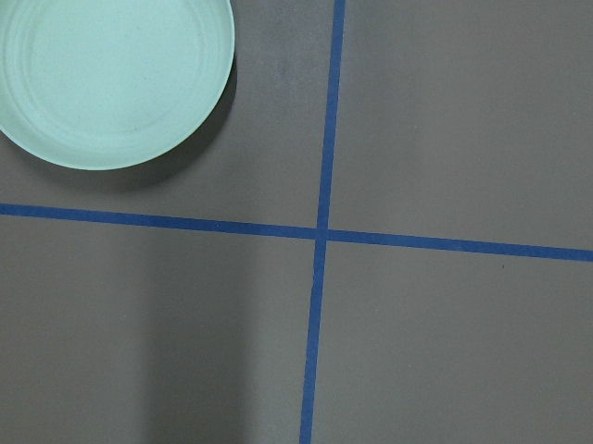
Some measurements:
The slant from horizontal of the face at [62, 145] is 33 degrees.
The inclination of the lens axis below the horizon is 87 degrees.
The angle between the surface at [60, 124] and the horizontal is 14 degrees.
